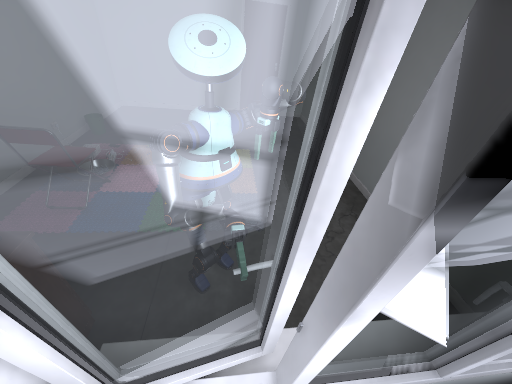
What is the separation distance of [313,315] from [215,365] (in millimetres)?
479

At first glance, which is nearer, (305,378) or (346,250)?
(346,250)

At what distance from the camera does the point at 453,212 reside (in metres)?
0.186

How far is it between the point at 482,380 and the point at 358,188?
85.28 inches

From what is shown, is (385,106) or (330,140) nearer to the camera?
(330,140)

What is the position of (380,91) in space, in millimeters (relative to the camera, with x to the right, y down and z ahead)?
(140, -113, 238)

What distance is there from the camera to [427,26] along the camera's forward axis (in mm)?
1921

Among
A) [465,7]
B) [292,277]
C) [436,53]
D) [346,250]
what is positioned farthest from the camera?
[436,53]

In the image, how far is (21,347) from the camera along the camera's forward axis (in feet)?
1.071

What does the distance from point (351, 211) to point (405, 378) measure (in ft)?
6.115

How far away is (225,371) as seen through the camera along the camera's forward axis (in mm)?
756

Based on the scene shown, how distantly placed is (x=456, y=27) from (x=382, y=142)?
3.525 ft

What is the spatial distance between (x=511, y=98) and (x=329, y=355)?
482 mm

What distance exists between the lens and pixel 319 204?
32.9 centimetres

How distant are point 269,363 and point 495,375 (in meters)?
0.944

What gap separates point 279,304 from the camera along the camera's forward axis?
52.2 centimetres

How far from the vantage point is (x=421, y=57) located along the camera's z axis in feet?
6.486

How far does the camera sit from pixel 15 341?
0.314 meters

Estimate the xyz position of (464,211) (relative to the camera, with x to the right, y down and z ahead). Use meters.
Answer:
(0.185, 0.017, 0.187)

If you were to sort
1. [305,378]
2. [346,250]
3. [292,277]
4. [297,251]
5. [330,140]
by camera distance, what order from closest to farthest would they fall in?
[330,140] < [346,250] < [297,251] < [292,277] < [305,378]

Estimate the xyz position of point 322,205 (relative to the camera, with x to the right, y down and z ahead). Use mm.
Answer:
(105, 21, 332)

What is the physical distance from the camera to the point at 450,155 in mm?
171

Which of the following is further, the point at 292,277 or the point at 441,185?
the point at 292,277
